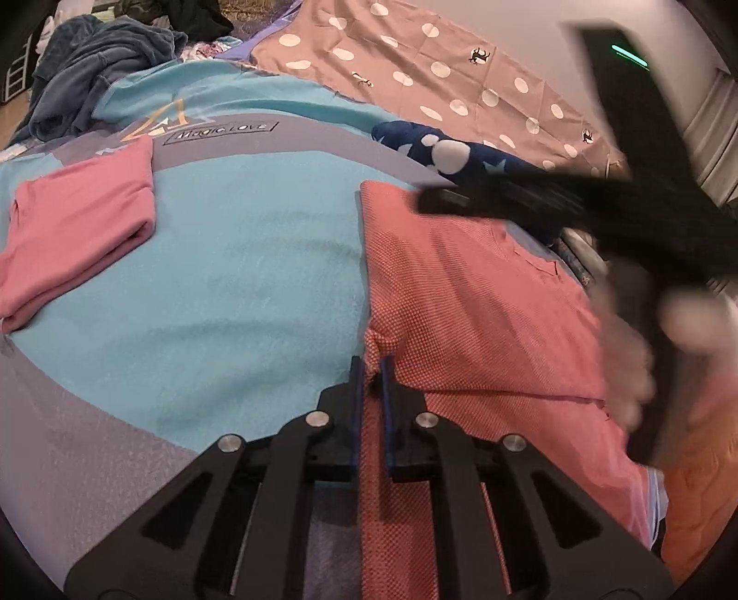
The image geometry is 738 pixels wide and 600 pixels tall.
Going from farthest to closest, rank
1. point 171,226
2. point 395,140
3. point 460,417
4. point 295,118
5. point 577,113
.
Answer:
1. point 577,113
2. point 395,140
3. point 295,118
4. point 171,226
5. point 460,417

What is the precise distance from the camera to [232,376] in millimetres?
101

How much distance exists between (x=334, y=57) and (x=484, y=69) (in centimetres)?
54.6

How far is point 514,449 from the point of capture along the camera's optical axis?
0.063 m

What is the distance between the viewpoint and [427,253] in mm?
186

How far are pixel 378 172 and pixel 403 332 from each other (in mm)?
175

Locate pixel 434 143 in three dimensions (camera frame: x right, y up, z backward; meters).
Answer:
(0.105, 0.239, -0.402)

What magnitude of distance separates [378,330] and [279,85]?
1.766 feet

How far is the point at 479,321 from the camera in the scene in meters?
0.167

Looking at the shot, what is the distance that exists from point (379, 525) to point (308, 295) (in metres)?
0.109

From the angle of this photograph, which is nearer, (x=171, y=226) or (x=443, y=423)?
(x=443, y=423)

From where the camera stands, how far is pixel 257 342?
0.375 ft

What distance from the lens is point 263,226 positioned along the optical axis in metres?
0.163

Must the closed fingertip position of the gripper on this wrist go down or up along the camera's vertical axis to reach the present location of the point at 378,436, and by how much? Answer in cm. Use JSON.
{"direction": "down", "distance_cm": 2.2}

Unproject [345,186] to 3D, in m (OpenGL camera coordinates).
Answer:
(-0.018, 0.084, -0.213)

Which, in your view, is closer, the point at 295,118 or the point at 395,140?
the point at 295,118

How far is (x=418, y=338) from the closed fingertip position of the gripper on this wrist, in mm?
28

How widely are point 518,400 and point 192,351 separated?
0.560 ft

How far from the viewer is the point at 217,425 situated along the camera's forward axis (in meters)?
0.086

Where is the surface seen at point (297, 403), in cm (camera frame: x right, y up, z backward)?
(-2.8, -4.4, -10.4)

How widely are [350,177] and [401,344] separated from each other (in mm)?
156

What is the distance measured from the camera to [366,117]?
18.35 inches

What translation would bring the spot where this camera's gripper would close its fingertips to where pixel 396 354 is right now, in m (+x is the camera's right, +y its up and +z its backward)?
(0.013, 0.007, 0.004)

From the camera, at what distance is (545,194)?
78mm

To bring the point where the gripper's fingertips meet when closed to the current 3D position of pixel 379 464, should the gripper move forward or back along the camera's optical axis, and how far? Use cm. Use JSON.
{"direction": "back", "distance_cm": 3.5}

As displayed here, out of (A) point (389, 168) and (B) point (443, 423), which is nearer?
(B) point (443, 423)

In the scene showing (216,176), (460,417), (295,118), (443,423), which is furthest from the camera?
(295,118)
